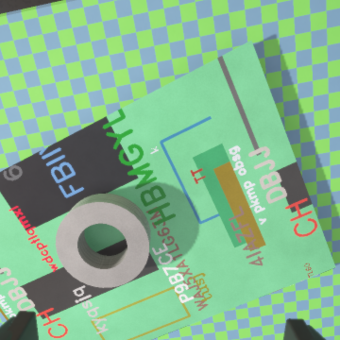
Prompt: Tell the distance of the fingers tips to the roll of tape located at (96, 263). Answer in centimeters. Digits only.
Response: 13.6

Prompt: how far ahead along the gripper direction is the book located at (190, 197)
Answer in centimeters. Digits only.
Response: 13.4

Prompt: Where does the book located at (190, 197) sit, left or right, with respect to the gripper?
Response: right

